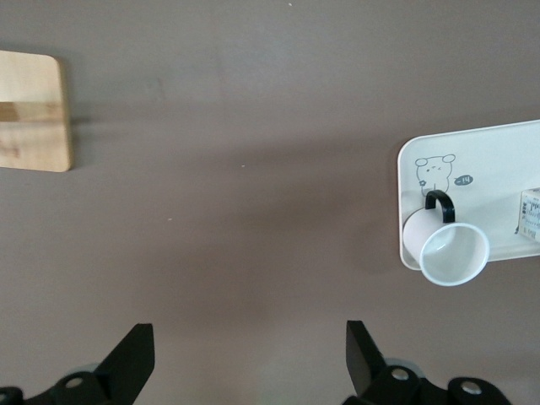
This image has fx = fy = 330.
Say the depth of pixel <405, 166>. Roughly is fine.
19 in
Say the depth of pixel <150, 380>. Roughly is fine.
24 in
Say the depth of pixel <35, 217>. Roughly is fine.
20 in
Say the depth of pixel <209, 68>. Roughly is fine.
18 in
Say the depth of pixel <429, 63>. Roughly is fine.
17 in
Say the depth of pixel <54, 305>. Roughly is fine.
22 in
